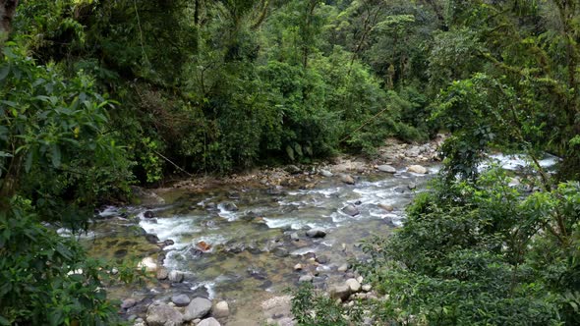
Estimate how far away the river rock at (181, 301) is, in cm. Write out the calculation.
Edges: (171, 301), (190, 298)
Actual size ≈ 27.0 cm
Apparent size = sqrt((190 - 171)^2 + (301 - 298)^2) = 19 px
Focal length ≈ 420 px
Depth = focal length * actual size / apparent size = 420 * 27.0 / 19 = 596.8 cm
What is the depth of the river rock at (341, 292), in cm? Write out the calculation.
Edges: (329, 292), (351, 292)
Actual size ≈ 31.4 cm
Apparent size = 351 - 329 = 22 px
Depth = focal length * actual size / apparent size = 420 * 31.4 / 22 = 599.5 cm
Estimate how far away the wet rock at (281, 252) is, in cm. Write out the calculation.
Edges: (272, 251), (289, 251)
Actual size ≈ 31.2 cm
Apparent size = 289 - 272 = 17 px
Depth = focal length * actual size / apparent size = 420 * 31.2 / 17 = 770.8 cm
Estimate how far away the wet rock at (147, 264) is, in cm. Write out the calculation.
Edges: (136, 265), (157, 265)
Actual size ≈ 34.7 cm
Apparent size = 157 - 136 = 21 px
Depth = focal length * actual size / apparent size = 420 * 34.7 / 21 = 694.0 cm
